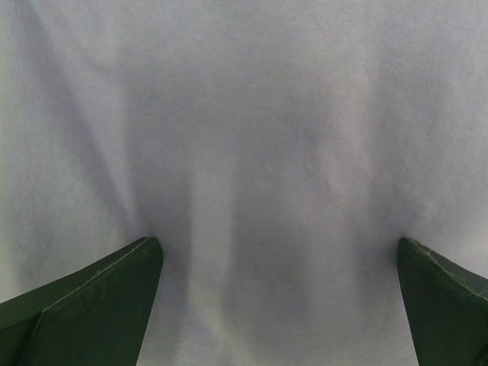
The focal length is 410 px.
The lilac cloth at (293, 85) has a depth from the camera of 0.140 meters.
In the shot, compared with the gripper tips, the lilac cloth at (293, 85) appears higher.
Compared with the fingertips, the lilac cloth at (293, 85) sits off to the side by 0.006 meters to the right.
